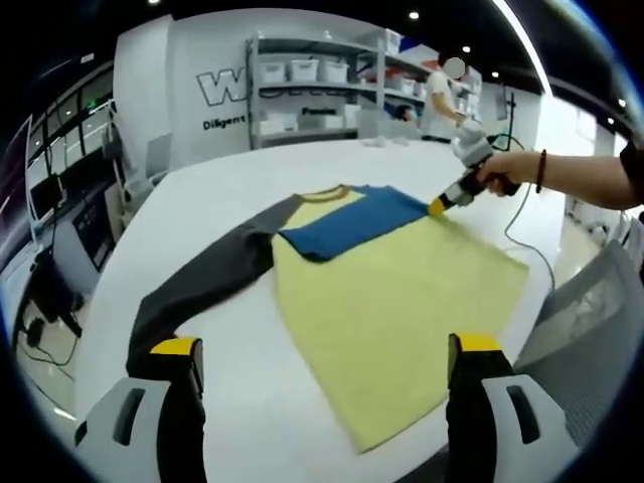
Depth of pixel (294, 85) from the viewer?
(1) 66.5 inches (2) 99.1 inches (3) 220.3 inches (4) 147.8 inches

1

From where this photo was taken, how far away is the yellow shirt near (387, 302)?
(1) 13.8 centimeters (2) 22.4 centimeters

2

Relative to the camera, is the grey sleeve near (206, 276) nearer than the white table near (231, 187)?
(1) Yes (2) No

1

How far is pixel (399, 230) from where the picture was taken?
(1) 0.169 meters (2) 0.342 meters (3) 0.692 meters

2

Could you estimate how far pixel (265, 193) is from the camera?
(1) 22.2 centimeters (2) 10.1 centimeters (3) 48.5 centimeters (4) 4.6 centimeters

3

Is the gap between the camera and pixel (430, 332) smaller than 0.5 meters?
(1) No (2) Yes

2

